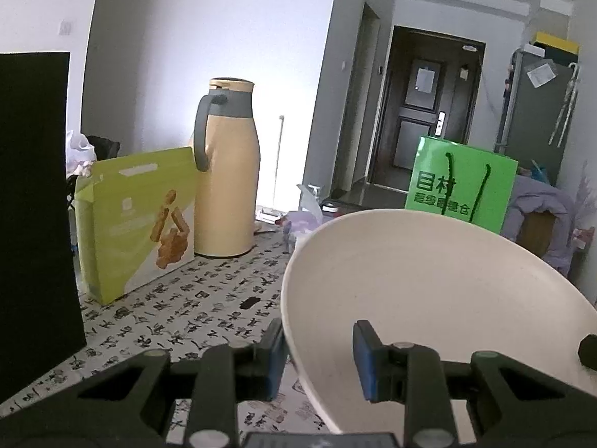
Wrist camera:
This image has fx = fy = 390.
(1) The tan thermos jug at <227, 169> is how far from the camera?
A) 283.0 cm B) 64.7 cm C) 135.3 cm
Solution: B) 64.7 cm
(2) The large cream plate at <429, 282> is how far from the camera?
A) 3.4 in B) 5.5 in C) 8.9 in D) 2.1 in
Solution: C) 8.9 in
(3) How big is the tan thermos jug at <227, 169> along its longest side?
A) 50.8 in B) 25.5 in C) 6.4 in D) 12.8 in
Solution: D) 12.8 in
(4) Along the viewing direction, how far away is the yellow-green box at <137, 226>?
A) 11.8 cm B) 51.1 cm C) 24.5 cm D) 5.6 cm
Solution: B) 51.1 cm
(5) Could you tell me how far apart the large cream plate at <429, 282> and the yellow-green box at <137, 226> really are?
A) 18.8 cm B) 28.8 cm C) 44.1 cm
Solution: C) 44.1 cm
